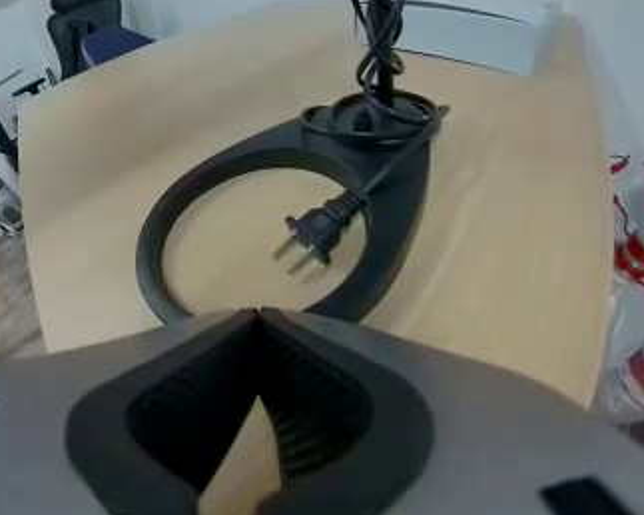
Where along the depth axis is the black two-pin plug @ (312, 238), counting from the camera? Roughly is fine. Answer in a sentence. The camera is 15cm from the black two-pin plug @ (312, 238).
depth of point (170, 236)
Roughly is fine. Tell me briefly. Around 17cm.
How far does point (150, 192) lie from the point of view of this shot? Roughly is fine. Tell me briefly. 20cm or so.
